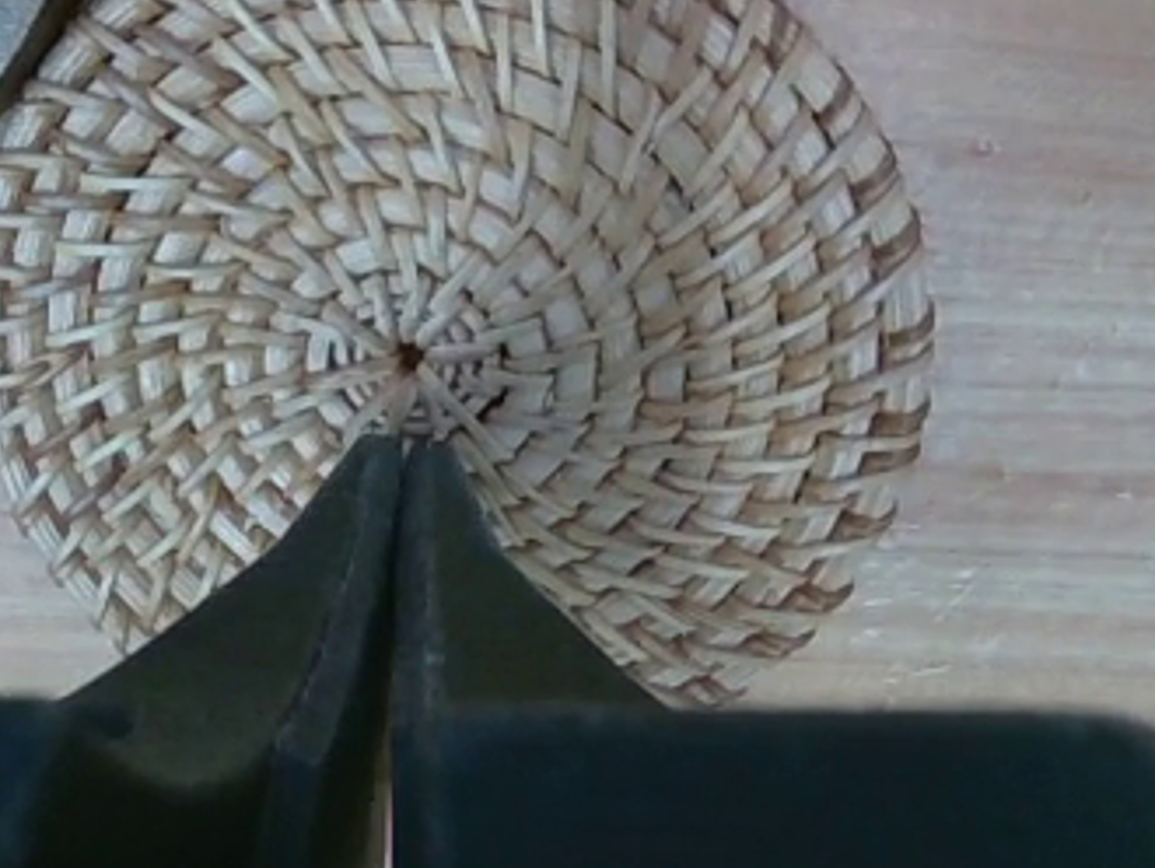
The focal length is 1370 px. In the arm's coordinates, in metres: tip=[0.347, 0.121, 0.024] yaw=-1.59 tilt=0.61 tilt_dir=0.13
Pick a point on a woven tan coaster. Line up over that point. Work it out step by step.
Woven tan coaster: pixel (446, 148)
Going straight down, the gripper lands at: (415, 443)
Error right in the picture ≈ 0.003 m
Error up in the picture ≈ 0.035 m
Picture right, in the arm's axes = (cos(yaw), sin(yaw)) = (cos(-1.59), sin(-1.59)) = (-0.019, -1.000)
Picture up, in the arm's axes = (-sin(yaw), cos(yaw)) = (1.000, -0.019)
Move = error right · picture right + error up · picture up = 0.003 · (-0.019, -1.000) + 0.035 · (1.000, -0.019) = (0.035, -0.004) m
New position = tip + move = (0.347, 0.121) + (0.035, -0.004) = (0.382, 0.117) m
Distance to move = √(0.035² + (-0.004)²) = 0.035 m
Lined up to begin with (within 0.02 m)? 0.035 ≥ 0.02, so no
